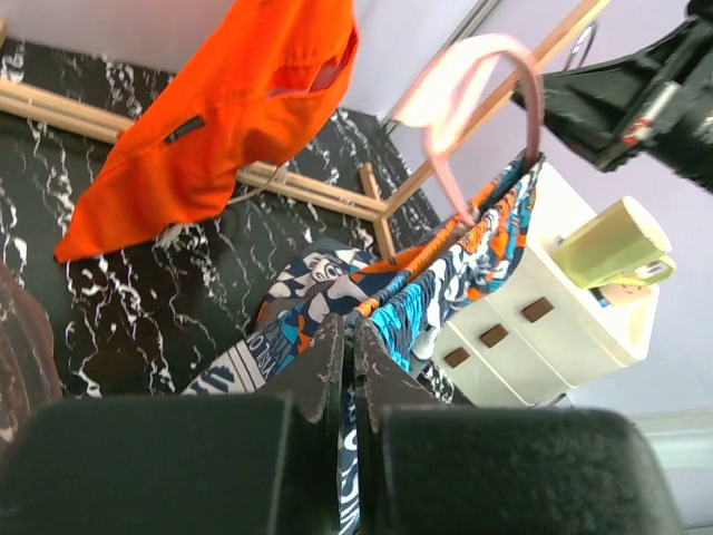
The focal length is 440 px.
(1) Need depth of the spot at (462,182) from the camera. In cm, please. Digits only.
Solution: 97.3
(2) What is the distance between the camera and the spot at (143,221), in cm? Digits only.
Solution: 46.1
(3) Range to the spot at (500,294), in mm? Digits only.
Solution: 591
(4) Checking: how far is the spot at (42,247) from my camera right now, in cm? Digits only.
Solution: 45.2
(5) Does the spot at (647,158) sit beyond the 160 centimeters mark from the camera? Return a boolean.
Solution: False
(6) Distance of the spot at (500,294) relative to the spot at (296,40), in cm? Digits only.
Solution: 41.4
